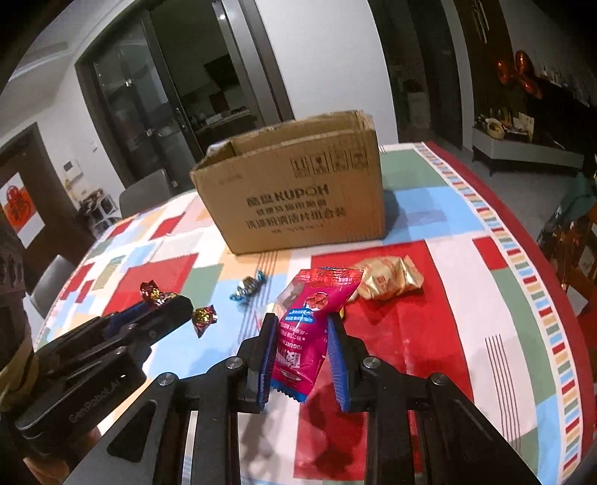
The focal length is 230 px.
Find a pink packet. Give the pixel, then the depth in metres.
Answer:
(310,328), 0.107 metres

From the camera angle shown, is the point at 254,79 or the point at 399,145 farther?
the point at 254,79

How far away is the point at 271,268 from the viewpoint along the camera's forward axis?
316 millimetres

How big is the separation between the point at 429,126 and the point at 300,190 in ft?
11.45

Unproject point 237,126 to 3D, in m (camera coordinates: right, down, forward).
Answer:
(-0.937, -1.896, 2.867)

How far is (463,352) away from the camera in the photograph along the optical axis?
0.532ft

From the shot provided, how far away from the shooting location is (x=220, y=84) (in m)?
2.71

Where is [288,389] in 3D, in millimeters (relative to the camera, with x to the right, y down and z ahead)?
(-7, 69, 106)

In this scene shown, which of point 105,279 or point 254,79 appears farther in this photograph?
point 254,79

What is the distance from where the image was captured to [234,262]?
0.35 m

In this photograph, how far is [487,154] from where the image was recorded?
4.757 ft

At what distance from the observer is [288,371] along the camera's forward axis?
108 mm

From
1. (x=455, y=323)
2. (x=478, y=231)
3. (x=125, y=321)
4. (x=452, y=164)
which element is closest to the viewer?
(x=125, y=321)

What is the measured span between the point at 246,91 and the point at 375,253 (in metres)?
1.56

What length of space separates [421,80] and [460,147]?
1227 mm

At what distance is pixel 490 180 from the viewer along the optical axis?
147.5 cm

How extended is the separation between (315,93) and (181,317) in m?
1.33

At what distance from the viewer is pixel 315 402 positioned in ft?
0.57
